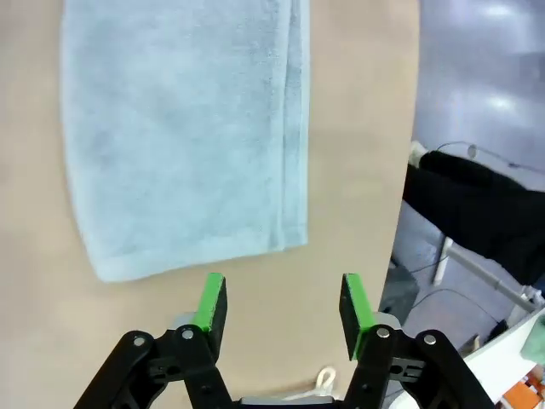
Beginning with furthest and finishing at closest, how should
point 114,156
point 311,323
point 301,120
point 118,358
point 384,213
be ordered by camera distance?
point 311,323
point 384,213
point 301,120
point 114,156
point 118,358

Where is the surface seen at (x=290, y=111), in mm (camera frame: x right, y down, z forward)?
(13, -75, 222)

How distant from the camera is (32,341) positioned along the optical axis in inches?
8.76

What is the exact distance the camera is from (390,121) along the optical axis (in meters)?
0.25

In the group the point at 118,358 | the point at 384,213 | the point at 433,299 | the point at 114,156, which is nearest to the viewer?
the point at 118,358

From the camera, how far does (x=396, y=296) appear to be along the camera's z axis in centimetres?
103.5

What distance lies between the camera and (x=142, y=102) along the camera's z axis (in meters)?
0.19

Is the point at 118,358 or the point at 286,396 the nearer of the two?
the point at 118,358

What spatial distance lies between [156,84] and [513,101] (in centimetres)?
218.1

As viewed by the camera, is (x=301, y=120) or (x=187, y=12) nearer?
(x=187, y=12)

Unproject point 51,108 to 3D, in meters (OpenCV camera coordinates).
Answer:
(-0.156, -0.072, 0.168)

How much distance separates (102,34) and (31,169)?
0.362 feet

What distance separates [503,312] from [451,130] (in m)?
2.30

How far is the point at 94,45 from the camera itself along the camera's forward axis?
0.530 feet

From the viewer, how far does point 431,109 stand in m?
1.31

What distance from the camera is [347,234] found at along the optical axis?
0.28 m

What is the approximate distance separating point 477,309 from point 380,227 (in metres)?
2.60

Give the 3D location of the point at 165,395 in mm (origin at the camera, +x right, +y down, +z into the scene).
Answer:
(-124, 211, 295)

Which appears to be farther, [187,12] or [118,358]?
[187,12]

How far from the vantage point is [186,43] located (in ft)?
0.60

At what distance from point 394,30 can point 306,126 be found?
0.396 feet

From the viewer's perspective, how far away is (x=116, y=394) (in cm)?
7.0

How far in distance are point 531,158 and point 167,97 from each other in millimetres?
2587
